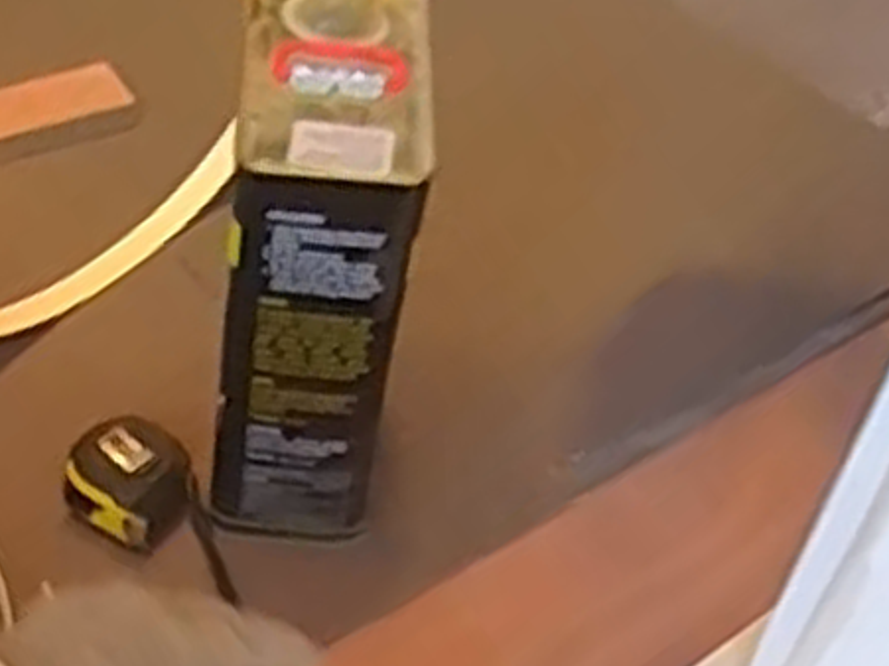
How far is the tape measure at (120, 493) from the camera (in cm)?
83.2
